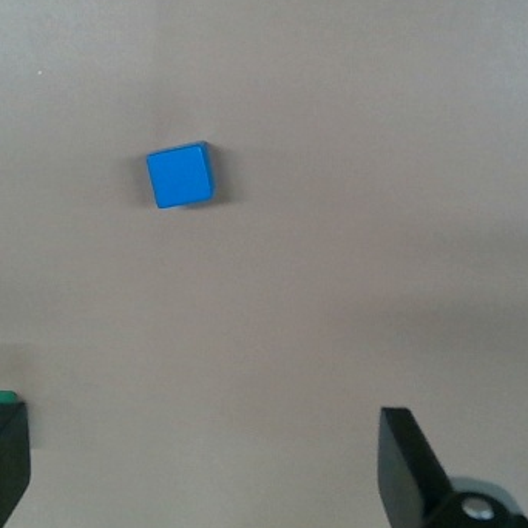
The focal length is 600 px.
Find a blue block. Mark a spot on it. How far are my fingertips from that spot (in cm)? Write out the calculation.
Where the fingertips would meet: at (210, 422), depth: about 16.4 cm
Blue block: at (181, 178), depth: about 52.4 cm
Forward = object depth - fingertip depth = 52.4 - 16.4 = 36.0 cm
Right of the fingertips: about -4.9 cm
Down from the fingertips: about -8.3 cm
Straight-line distance = sqrt(forward^2 + right^2 + down^2) = sqrt(36.0^2 + (-4.9)^2 + (-8.3)^2) = 37.3 cm
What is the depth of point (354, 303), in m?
0.590
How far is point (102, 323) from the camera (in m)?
0.602
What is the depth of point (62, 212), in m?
0.581
